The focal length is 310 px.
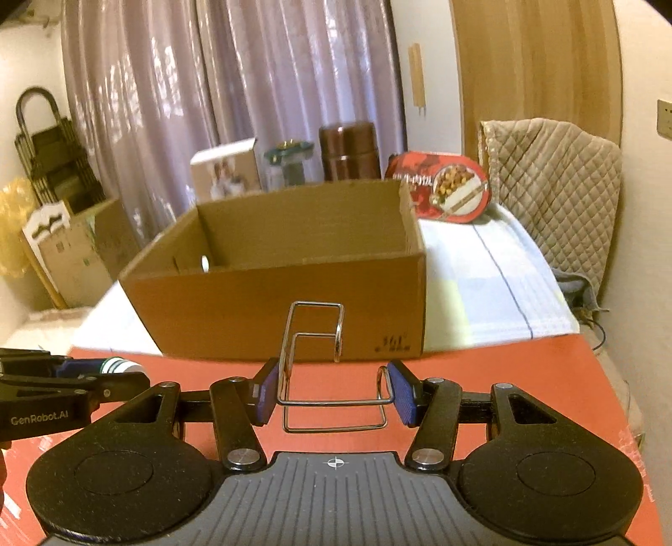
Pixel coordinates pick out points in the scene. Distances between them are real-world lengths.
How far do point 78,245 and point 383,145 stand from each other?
1.411 metres

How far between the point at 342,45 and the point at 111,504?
4.875ft

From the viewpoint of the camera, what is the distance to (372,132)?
51.8 centimetres

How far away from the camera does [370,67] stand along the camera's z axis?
1149mm

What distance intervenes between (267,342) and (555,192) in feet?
2.217

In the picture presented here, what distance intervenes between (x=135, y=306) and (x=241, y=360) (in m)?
0.147

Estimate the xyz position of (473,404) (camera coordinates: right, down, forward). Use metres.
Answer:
(0.041, 0.034, 0.083)

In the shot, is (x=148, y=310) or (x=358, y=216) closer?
(x=148, y=310)

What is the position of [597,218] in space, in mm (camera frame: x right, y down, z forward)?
(650, -179, 560)

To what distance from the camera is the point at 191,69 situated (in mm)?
1123

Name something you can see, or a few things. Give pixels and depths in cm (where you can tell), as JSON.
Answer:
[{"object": "quilted chair", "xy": [555, 189], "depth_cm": 55.6}, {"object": "bent wire rack", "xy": [336, 403]}, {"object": "red tin", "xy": [441, 191], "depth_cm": 54.1}]

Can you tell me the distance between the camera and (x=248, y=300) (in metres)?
0.290

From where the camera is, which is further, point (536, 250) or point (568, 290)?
point (568, 290)

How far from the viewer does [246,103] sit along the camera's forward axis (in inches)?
48.21

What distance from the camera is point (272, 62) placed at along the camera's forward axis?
3.766 feet

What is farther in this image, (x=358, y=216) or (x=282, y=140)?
(x=282, y=140)

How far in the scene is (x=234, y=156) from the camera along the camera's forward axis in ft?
1.726

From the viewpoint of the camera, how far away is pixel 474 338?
1.077ft
